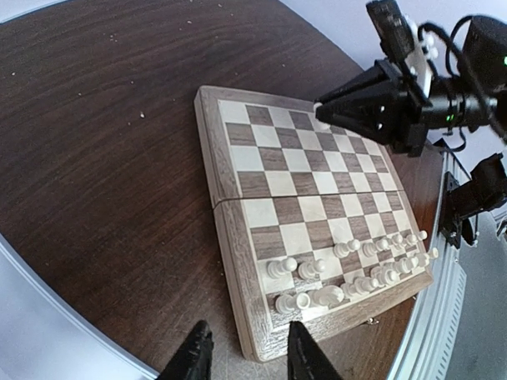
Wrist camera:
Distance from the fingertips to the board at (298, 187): 0.21 m.
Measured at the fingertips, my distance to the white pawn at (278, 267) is 0.13 m.
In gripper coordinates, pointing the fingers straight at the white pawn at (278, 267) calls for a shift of 0.02 m to the right and 0.06 m down.
